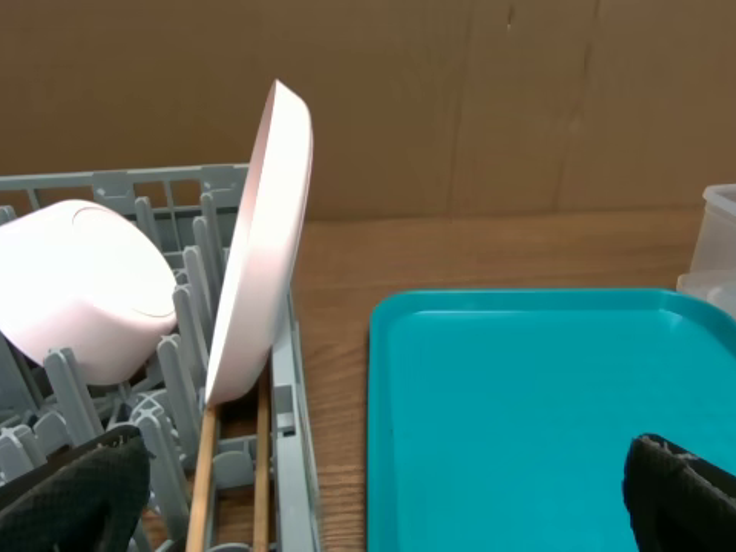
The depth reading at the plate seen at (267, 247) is 20.8 cm.
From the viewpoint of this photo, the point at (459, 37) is 52.2 cm away.
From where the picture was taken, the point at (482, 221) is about 61.5 cm away.
